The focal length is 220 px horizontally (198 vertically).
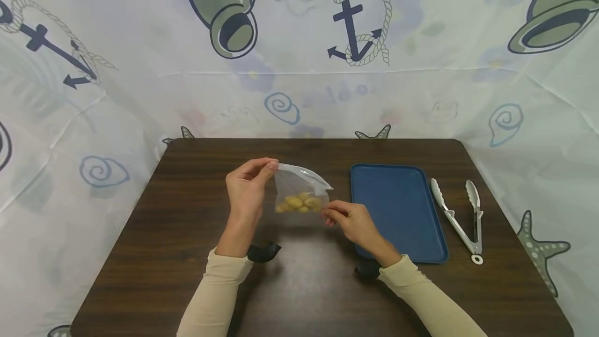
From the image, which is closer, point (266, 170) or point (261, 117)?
point (266, 170)

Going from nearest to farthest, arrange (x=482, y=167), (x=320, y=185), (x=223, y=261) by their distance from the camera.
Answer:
1. (x=223, y=261)
2. (x=320, y=185)
3. (x=482, y=167)

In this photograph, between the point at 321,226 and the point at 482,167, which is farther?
the point at 482,167

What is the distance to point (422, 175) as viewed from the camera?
67.6cm

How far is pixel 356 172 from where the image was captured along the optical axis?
68.0 cm

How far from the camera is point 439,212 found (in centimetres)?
59.8

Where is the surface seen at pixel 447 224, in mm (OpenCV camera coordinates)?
(361, 159, 578)

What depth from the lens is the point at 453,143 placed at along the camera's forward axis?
0.777 metres

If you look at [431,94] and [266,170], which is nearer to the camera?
[266,170]

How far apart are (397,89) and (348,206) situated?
405 millimetres

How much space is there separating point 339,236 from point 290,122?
0.414 metres

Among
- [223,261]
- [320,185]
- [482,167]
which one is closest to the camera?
[223,261]

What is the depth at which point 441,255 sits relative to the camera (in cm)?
53.4

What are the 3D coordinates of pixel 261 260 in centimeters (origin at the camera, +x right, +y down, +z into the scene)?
(-8.2, 18.2, 40.5)

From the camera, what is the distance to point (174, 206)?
60.3cm

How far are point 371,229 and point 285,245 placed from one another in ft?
0.742

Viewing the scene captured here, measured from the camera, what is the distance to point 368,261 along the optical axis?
0.514 m

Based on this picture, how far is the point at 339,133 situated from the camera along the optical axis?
0.774 metres

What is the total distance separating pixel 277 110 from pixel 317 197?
35.8 cm

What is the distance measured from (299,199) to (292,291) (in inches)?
9.08

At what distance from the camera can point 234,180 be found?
37.8 centimetres

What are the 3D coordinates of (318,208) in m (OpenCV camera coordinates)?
(0.025, 0.091, 0.475)

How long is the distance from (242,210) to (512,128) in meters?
0.708
